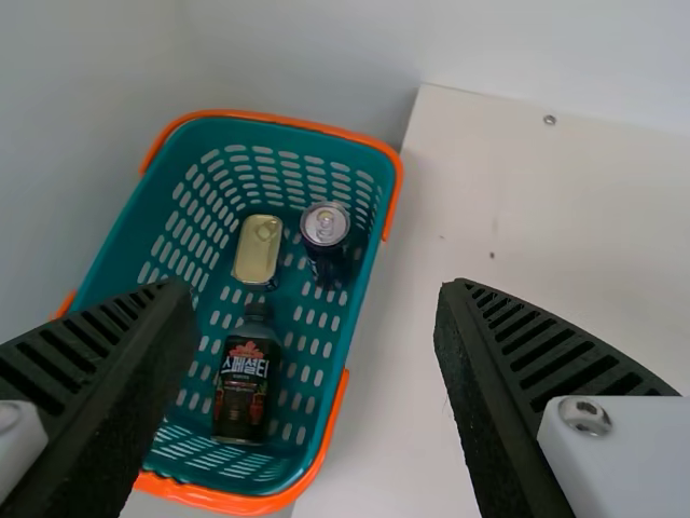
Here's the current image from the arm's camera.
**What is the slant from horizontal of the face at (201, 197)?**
82 degrees

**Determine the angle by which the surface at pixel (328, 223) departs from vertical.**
87 degrees

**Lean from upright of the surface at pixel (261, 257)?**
88 degrees

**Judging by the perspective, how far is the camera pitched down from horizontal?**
67 degrees

